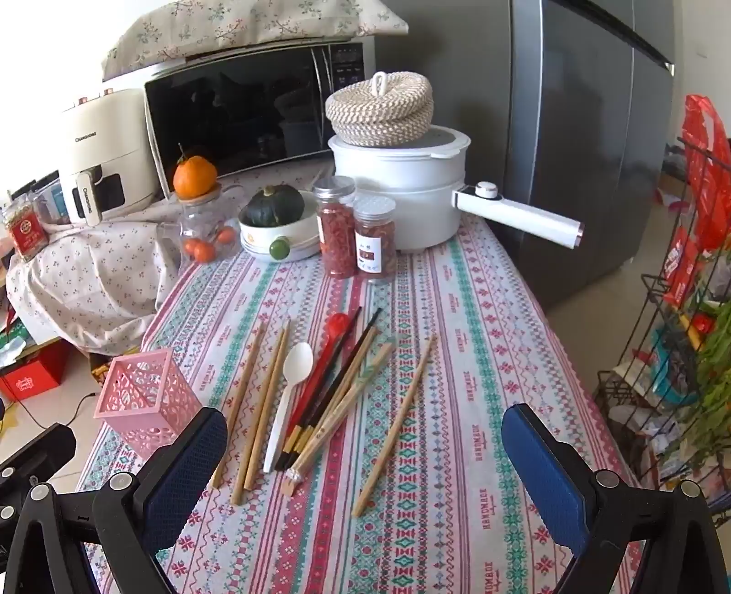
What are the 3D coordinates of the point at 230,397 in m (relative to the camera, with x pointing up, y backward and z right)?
(-0.104, -0.352, -0.157)

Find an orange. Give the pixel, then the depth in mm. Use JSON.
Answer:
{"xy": [195, 178], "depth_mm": 483}

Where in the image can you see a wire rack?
(685,342)

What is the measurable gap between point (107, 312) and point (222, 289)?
379 mm

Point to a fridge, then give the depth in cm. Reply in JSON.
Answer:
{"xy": [584, 137], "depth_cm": 55.3}

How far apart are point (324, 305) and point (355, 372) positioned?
0.428ft

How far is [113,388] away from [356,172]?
1.414 feet

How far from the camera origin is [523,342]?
0.392 meters

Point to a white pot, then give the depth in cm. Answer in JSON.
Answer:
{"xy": [401, 192], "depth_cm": 47.7}

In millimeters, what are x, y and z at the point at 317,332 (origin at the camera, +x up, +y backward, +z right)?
(-33, -432, -64)

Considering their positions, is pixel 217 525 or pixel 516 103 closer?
pixel 217 525

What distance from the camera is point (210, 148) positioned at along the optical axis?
559 millimetres

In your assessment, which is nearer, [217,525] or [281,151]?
[217,525]

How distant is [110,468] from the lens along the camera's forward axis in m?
0.263

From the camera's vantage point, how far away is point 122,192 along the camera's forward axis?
0.552 m

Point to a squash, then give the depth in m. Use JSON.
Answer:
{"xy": [276, 219], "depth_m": 0.521}

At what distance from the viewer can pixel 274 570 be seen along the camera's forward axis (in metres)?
0.204

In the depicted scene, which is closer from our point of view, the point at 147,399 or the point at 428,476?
the point at 428,476

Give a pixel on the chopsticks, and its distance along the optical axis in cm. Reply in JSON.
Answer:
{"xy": [262, 401], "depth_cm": 34.2}

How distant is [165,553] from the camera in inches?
7.97

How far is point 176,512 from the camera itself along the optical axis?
66mm

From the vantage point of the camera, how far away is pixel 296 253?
0.535 metres

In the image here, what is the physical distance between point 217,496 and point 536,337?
413mm
